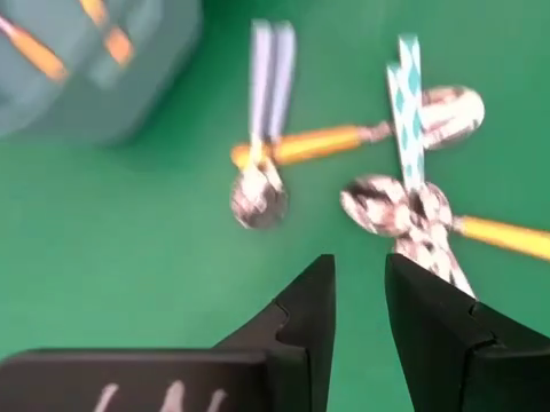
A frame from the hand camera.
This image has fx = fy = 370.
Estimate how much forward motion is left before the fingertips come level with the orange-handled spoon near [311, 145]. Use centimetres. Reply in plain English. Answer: Along where the gripper points, the separation between its tips and the orange-handled spoon near [311, 145] is 18.7 cm.
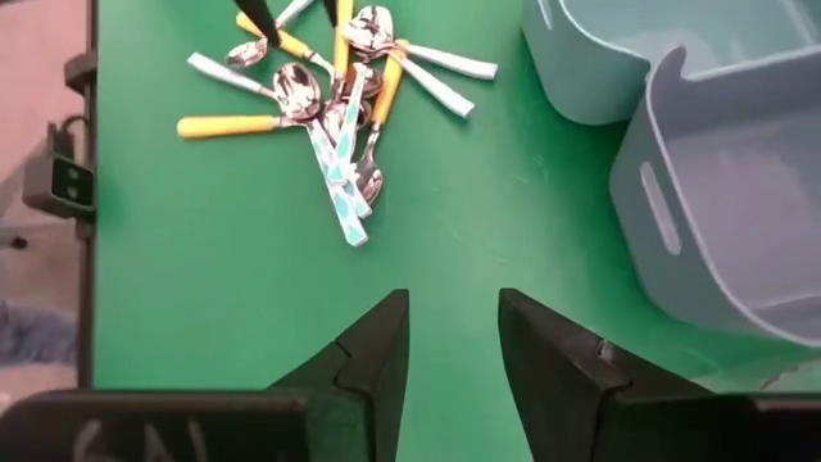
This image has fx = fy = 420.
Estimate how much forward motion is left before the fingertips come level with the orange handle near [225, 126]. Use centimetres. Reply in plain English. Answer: Along where the gripper points, the separation between its tips and the orange handle near [225, 126] is 30.6 cm.
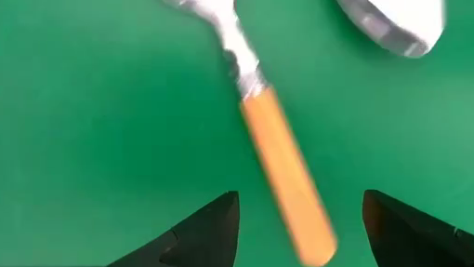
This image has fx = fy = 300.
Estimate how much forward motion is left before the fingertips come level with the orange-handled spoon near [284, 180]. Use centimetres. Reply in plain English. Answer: Along where the gripper points, the separation between its tips and the orange-handled spoon near [284, 180] is 3.0 cm.
